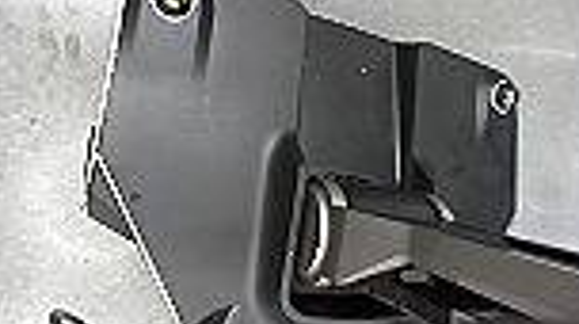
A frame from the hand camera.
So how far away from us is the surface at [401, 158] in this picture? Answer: 532 mm
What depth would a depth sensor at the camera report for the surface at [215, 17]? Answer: 421 mm
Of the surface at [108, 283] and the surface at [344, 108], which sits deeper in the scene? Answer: The surface at [108, 283]
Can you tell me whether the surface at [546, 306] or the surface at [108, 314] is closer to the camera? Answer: The surface at [546, 306]
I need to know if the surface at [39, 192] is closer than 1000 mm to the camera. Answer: Yep
